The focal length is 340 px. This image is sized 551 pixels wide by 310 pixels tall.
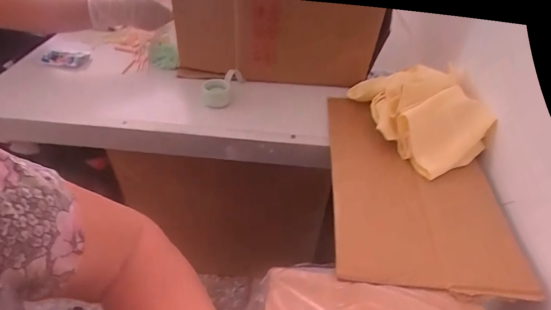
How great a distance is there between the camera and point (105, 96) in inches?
30.08

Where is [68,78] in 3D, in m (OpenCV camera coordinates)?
(-0.493, -0.182, 0.803)

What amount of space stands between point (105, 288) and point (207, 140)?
0.31m

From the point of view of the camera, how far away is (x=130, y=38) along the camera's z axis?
28.63 inches

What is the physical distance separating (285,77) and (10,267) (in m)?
0.65

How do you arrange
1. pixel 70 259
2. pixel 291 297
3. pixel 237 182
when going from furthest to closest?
pixel 237 182 > pixel 291 297 > pixel 70 259

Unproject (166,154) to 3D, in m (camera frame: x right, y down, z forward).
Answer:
(-0.188, 0.000, 0.582)

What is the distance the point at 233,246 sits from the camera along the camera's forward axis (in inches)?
29.01

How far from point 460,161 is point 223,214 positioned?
1.423 ft

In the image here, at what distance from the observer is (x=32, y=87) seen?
2.828 ft

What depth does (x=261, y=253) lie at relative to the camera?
0.75m

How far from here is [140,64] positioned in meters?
0.70

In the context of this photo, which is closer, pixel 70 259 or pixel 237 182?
pixel 70 259

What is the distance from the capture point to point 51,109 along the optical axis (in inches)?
33.93

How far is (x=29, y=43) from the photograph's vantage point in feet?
2.78

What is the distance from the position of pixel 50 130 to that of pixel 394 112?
577mm

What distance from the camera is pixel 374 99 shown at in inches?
22.48

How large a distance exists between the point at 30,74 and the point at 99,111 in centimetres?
22.7

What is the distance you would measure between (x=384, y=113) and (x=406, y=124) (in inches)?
1.83

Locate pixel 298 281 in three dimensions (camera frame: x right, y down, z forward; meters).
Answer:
(0.027, 0.144, 0.387)

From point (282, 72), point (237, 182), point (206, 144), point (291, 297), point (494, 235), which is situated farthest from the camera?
point (282, 72)

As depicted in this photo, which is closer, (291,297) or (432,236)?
(291,297)

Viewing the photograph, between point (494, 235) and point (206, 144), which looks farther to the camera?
point (206, 144)
